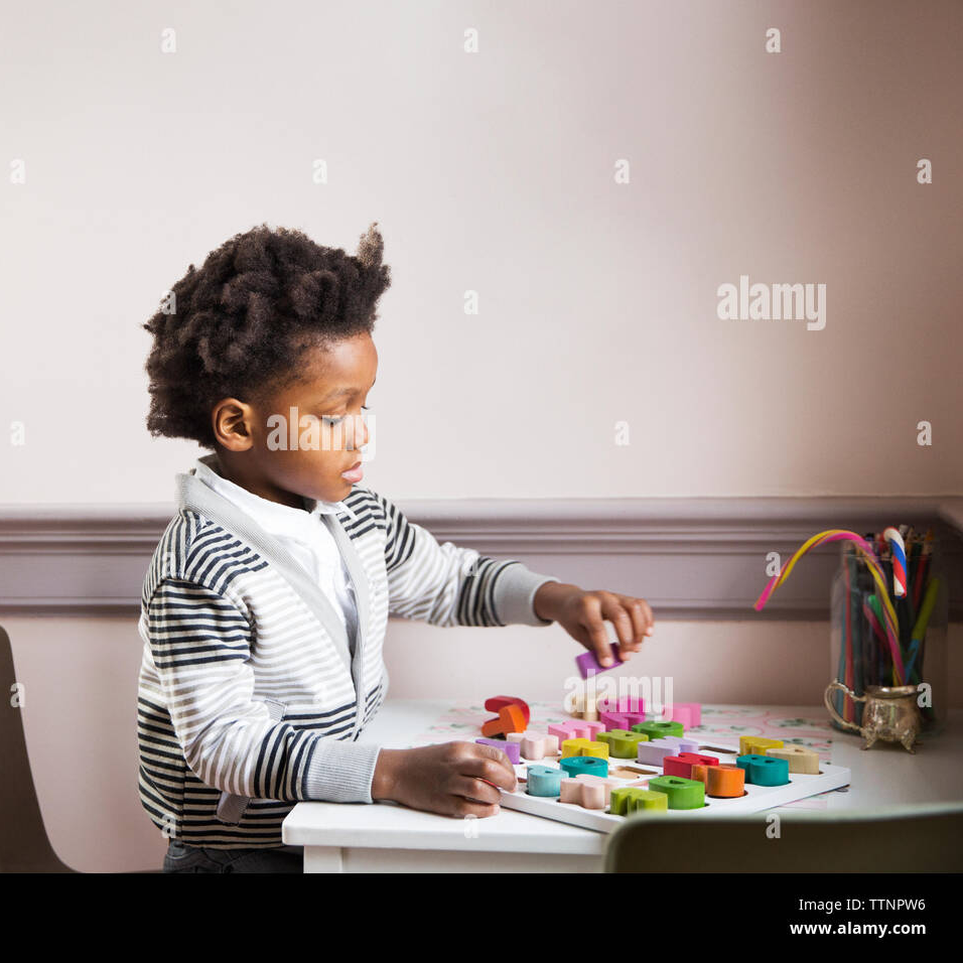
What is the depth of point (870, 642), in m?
1.160
